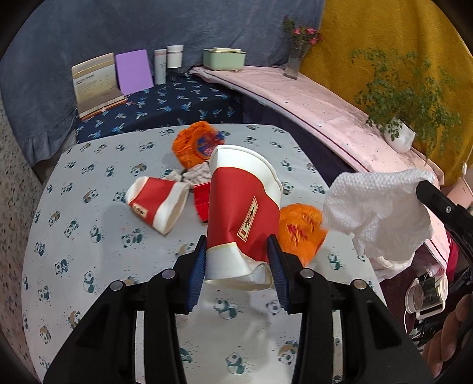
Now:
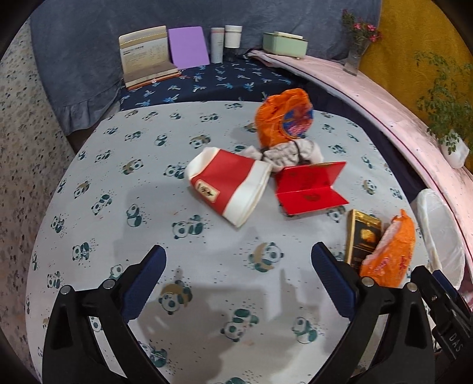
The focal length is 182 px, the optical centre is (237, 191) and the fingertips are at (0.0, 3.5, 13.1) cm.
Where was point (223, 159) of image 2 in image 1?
[151, 185]
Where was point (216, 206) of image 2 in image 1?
[147, 221]
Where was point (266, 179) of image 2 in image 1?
[185, 196]
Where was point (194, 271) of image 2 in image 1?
[139, 269]
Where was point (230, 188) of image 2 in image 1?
[155, 206]
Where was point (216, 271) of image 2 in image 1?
[154, 267]
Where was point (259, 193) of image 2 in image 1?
[179, 208]
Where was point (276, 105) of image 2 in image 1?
[186, 137]
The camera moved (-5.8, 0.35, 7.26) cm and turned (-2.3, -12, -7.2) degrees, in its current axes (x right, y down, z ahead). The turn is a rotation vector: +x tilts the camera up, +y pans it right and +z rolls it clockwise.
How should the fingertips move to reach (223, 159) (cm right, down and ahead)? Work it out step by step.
Match in image 1: (151, 185)
Lens distortion: too large to triangulate
Estimated depth ~ 21.3 cm
Right of the camera ~ -1.6 cm
Down from the camera ~ -3.9 cm
Offset = (right, down, depth) - fingertips = (-1.6, -3.9, 21.3) - (0.0, 3.5, 13.1) = (-1.6, -7.4, 8.2) cm
Between the fingers? no
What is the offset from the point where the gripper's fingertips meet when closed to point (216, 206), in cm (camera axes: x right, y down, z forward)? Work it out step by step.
Match in image 1: (147, 221)
Lens distortion: too large to triangulate
Estimated depth ~ 18.8 cm
Right of the camera = (x - centre x) * depth / focal length = (216 - 237) * 18.8 / 182 = -2.2 cm
Down from the camera = (y - centre y) * depth / focal length = (206 - 191) * 18.8 / 182 = 1.5 cm
Offset = (right, down, depth) - fingertips = (-2.2, 1.5, 18.8) - (0.0, 3.5, 13.1) = (-2.2, -2.0, 5.7) cm
Between the fingers? no
